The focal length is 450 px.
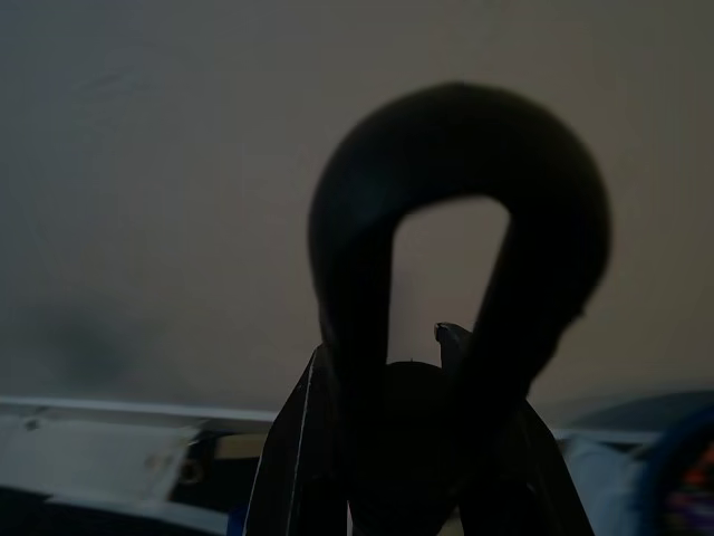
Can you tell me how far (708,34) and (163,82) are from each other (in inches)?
13.21

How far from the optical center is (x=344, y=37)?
0.906 ft

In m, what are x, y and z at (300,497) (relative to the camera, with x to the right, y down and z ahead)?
(-0.007, 0.032, 0.061)

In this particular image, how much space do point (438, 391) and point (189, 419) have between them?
810mm

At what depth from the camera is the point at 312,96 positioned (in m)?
0.310

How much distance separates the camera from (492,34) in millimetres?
256

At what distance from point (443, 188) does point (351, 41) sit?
248 mm

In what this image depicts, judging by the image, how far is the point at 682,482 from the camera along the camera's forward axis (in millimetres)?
385

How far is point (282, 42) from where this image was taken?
0.287 meters

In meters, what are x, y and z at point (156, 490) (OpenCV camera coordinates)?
(-0.336, 0.386, 0.762)

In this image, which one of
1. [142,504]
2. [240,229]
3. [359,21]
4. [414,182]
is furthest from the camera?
[142,504]

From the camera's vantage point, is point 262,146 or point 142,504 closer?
point 262,146

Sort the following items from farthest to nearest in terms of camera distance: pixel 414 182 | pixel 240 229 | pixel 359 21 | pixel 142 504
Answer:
pixel 142 504
pixel 240 229
pixel 359 21
pixel 414 182

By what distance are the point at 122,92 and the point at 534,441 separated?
370 millimetres

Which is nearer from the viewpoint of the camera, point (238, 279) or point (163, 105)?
point (163, 105)

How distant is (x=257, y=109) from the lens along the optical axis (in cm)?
32.8

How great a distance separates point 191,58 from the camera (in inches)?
12.13

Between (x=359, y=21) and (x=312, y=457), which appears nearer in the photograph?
(x=312, y=457)

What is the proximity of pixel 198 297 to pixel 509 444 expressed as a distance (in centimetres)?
49.5

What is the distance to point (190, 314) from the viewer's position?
0.550 meters

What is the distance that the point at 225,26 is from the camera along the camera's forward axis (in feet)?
0.944

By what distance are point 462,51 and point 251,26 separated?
13.3 cm

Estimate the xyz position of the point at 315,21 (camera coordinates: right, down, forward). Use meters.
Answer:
(-0.024, -0.147, 0.273)
